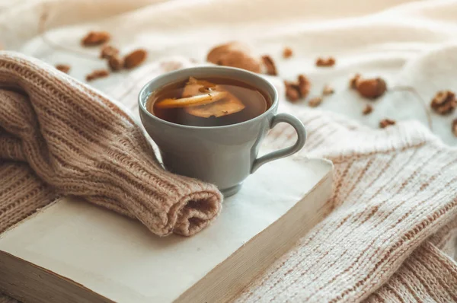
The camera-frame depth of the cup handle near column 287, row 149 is 0.55 m.
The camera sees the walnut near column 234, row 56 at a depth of 0.79 m.
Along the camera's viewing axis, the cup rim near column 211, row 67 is 0.57 m out.
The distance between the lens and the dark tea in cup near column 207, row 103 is 0.54 m.
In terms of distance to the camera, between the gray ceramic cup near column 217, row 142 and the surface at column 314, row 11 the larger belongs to the surface at column 314, row 11.
